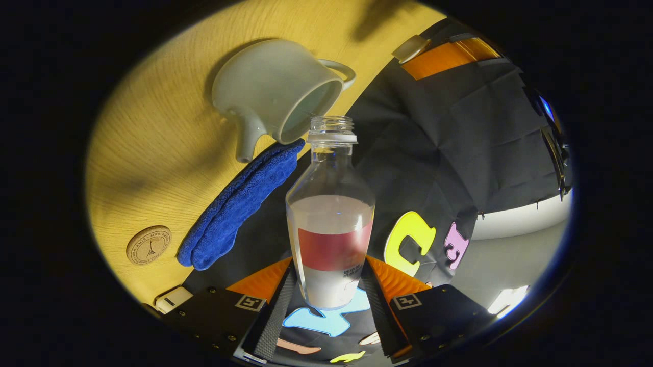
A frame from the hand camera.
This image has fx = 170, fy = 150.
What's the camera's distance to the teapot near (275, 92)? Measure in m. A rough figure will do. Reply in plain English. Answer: Relative to the camera, the teapot near (275, 92) sits at a depth of 0.05 m.
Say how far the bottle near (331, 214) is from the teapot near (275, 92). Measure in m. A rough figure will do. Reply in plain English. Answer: Going straight from the bottle near (331, 214) to the teapot near (275, 92) covers 0.07 m.
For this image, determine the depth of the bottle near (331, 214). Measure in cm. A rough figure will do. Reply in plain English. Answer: In this image, the depth of the bottle near (331, 214) is roughly 8 cm.
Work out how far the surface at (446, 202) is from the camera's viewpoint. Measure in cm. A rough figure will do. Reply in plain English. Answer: The range from the camera to the surface at (446, 202) is 71 cm.
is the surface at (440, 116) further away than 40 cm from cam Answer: yep
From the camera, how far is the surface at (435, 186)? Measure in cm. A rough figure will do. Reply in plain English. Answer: The depth of the surface at (435, 186) is 69 cm.
